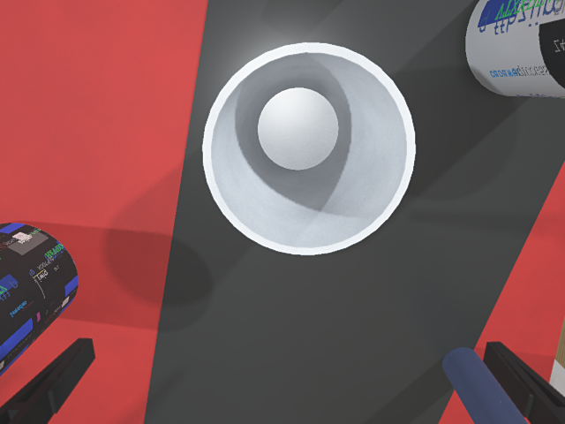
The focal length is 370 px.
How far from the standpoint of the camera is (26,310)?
20.6 centimetres

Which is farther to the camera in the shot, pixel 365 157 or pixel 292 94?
pixel 292 94

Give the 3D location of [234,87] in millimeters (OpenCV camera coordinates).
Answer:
(-17, -44, 130)

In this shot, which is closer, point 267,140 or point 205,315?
point 267,140

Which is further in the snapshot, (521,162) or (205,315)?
(205,315)

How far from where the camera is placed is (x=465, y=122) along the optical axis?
9.01 inches

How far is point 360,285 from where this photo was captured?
26.5cm

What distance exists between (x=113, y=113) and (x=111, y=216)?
0.223ft

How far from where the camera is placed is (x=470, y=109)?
0.743 feet

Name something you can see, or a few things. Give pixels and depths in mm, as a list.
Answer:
- cylinder [479, 389]: 245 mm
- cup [309, 148]: 230 mm

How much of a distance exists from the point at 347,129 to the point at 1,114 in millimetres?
210

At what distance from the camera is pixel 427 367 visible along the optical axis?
0.288 m

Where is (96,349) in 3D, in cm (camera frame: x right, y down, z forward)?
(-14.2, 10.5, 28.4)

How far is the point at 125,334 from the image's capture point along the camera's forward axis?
0.280 m

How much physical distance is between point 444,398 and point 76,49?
35.8 centimetres

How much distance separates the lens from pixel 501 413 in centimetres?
22.5

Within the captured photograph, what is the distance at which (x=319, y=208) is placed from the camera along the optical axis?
18.1 cm

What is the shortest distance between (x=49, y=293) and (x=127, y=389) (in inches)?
4.55
